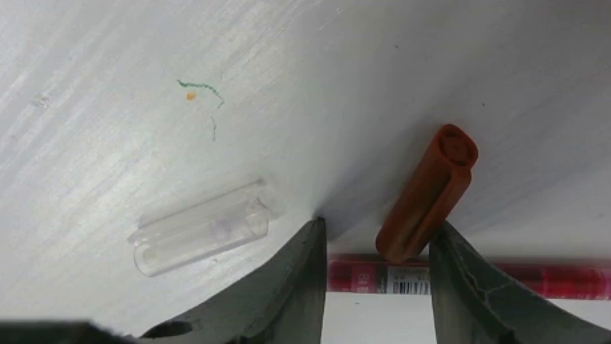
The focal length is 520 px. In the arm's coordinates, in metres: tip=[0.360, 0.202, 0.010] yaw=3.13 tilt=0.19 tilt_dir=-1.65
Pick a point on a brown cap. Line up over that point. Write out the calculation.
Brown cap: pixel (441, 178)
Where the gripper would land: (377, 226)
Gap right in the image: about 0.016 m
Gap up in the image: about 0.026 m
Image right, in the arm's axes = (cos(yaw), sin(yaw)) = (cos(3.13), sin(3.13)) = (-1.000, 0.012)
Image up, in the arm's axes = (-sin(yaw), cos(yaw)) = (-0.012, -1.000)
Move = gap right * image right + gap up * image up = 0.016 * (-1.000, 0.012) + 0.026 * (-0.012, -1.000) = (-0.016, -0.026) m
Goal = tip + move = (0.360, 0.202) + (-0.016, -0.026) = (0.344, 0.176) m
Length of the move = sqrt((-0.016)^2 + (-0.026)^2) = 0.031 m
Lined up before moving (within 0.02 m)? 0.031 >= 0.02, so no
